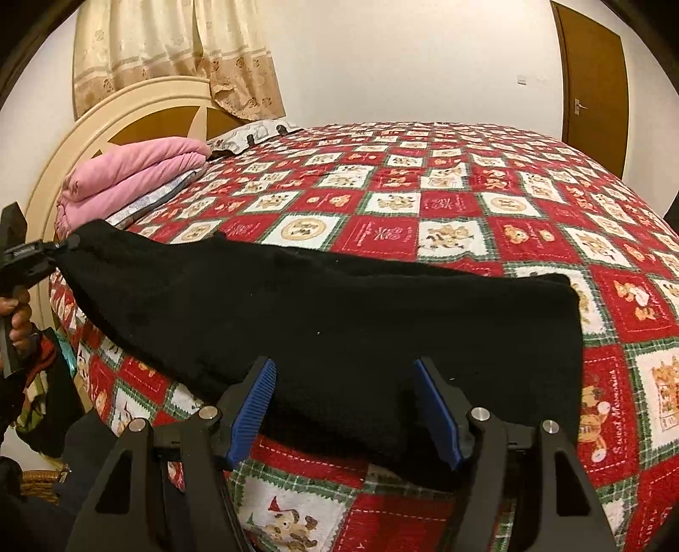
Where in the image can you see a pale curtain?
(170, 47)

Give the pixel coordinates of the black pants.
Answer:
(340, 314)

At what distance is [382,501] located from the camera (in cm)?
10.7

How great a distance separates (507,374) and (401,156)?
22.47 inches

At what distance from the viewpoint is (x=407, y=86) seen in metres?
1.628

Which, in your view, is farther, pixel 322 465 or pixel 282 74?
pixel 282 74

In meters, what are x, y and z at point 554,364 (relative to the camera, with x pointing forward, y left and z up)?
(0.102, -0.114, -0.039)

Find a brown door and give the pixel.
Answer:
(594, 85)

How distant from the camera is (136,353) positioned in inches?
8.17

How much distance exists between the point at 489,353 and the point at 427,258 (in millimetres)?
134

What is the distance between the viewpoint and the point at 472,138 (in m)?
0.733

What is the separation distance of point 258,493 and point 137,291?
256 millimetres

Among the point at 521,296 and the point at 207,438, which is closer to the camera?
the point at 207,438

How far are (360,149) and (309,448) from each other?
66.5 centimetres

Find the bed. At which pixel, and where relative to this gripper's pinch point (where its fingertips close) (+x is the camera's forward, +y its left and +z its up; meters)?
(446, 204), offset (0.197, -0.143, 0.158)

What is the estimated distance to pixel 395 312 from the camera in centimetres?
16.1

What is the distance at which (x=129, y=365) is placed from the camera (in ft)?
0.674

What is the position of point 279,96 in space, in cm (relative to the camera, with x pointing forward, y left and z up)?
(154.2, 47.9, 149.7)

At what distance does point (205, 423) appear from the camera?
6.3cm

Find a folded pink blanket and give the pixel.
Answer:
(127, 178)

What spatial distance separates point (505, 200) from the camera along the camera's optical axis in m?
0.309

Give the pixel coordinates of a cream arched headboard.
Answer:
(140, 106)

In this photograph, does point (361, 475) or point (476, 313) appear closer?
point (361, 475)
